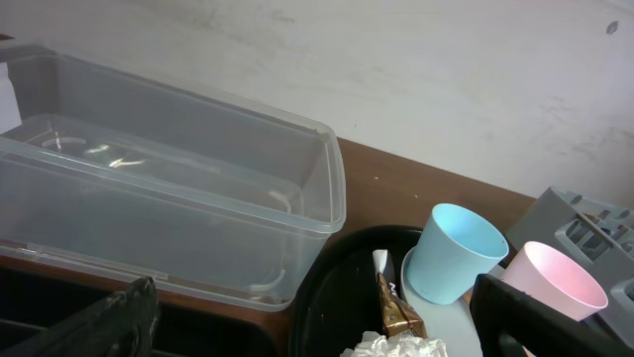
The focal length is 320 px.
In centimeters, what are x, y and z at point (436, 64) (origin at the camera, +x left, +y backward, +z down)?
(-20.9, -56.5, -20.2)

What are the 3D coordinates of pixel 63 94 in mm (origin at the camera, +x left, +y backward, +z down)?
(280, -351, -93)

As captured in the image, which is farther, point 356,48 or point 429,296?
point 356,48

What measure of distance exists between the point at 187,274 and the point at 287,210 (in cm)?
14.9

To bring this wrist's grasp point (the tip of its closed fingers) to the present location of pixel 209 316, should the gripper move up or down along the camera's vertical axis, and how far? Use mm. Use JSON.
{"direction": "down", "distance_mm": 72}

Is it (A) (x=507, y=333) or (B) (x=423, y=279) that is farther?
(B) (x=423, y=279)

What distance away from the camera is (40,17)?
0.513 meters

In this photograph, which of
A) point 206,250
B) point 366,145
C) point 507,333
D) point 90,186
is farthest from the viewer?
point 366,145

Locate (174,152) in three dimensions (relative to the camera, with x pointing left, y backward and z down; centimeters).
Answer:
(17.3, -38.7, -3.3)

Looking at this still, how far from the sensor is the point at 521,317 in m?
0.073

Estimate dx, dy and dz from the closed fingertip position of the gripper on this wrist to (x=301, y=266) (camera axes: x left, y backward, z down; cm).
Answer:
(1.1, -15.2, 3.3)

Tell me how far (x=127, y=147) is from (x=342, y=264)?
0.284 metres

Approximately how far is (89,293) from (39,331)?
0.034 meters

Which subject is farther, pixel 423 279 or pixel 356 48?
pixel 356 48

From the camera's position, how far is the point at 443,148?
2.144 ft

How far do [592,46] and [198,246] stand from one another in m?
0.711

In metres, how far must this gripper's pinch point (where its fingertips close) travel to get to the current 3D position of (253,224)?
0.126

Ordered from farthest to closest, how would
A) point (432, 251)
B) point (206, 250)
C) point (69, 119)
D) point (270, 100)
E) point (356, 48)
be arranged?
point (270, 100) → point (356, 48) → point (69, 119) → point (432, 251) → point (206, 250)

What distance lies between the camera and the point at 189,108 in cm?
35.9

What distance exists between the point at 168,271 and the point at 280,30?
0.426m

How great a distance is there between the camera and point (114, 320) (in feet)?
0.245

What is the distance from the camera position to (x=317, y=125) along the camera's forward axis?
36.9cm

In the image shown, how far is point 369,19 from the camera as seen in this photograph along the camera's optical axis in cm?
52.6

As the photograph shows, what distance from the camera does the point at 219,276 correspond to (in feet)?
0.850

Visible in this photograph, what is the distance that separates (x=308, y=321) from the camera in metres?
0.272

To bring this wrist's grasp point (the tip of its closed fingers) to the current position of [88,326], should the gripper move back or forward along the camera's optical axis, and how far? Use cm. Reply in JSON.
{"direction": "back", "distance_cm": 2.8}

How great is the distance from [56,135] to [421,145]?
0.581 meters
